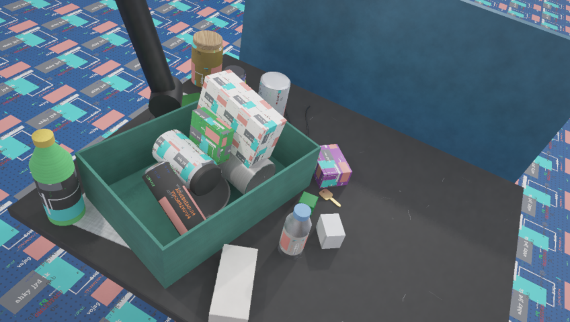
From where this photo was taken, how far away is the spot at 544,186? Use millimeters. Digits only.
2037
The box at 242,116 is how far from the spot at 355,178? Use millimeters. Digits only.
347
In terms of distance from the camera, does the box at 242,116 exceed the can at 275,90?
no
